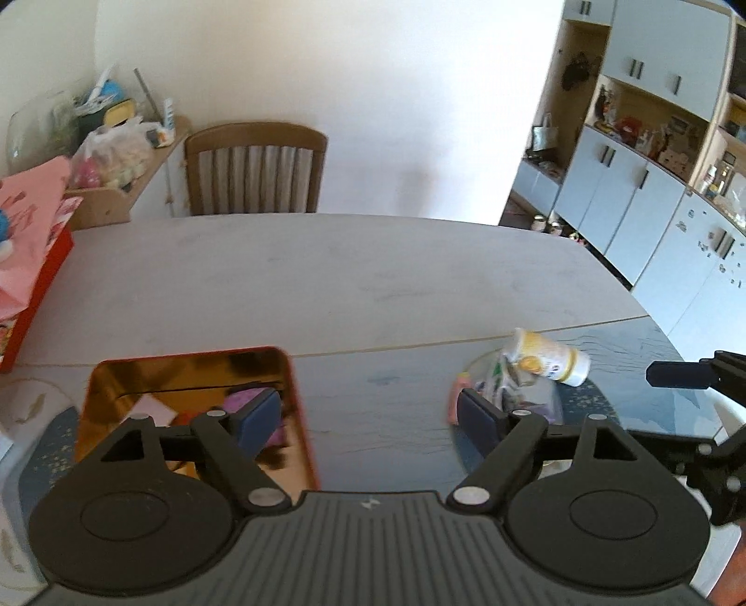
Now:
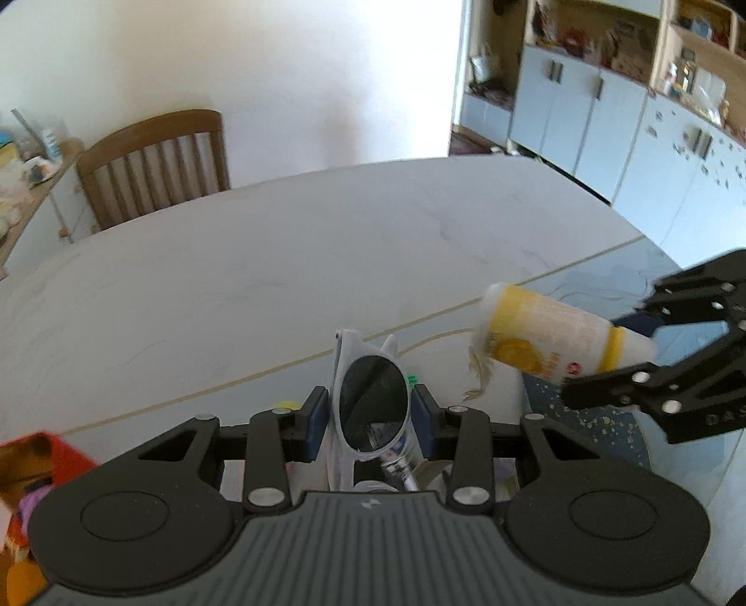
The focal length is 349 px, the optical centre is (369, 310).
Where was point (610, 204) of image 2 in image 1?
[631, 287]
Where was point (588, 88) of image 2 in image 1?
[633, 177]
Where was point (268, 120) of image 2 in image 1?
[360, 153]
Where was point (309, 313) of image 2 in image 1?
[434, 318]
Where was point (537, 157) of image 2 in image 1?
[575, 233]
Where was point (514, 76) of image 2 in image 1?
[569, 152]
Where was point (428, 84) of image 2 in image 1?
[498, 152]
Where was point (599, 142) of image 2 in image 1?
[633, 229]
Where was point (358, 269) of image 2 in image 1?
[462, 298]
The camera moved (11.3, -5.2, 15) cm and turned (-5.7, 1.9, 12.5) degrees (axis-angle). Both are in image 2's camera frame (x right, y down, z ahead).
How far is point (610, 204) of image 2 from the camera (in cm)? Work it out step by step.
In image 1: (631, 287)
Lens distortion: too large to triangulate
Estimated depth ≈ 172.5 cm
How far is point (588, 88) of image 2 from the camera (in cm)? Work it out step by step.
In image 1: (633, 177)
Lens distortion: too large to triangulate
Estimated depth ≈ 147.8 cm
